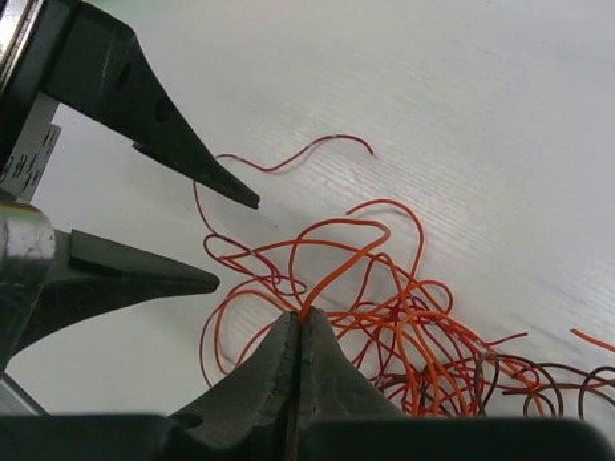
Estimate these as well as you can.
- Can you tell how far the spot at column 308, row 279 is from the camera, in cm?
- ~28.6cm
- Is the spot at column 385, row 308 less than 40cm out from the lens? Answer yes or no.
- Yes
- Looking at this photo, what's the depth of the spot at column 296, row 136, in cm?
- ~30.1cm
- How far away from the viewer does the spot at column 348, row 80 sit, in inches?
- ~11.6in
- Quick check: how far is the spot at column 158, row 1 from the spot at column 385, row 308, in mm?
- ~246mm
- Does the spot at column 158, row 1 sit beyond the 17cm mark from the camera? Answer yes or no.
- Yes
